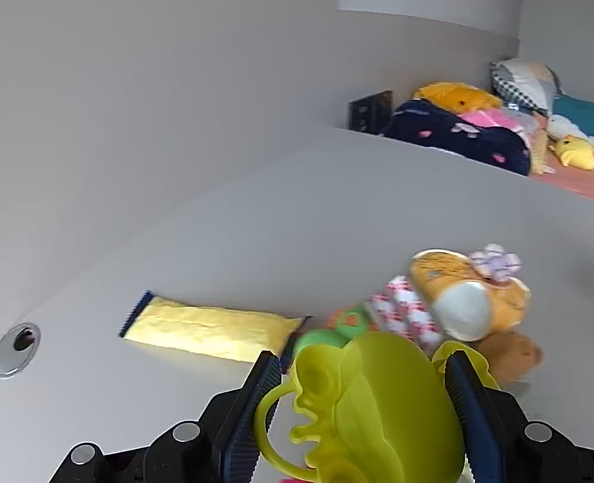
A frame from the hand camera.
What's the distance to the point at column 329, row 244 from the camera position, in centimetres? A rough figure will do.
35 centimeters
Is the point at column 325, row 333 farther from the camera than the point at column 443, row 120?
no
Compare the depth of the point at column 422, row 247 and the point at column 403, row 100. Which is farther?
the point at column 403, row 100
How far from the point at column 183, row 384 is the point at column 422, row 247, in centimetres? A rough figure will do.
24 centimeters
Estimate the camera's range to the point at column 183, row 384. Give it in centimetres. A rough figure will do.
23 centimeters
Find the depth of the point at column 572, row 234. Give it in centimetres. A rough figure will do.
34 centimeters
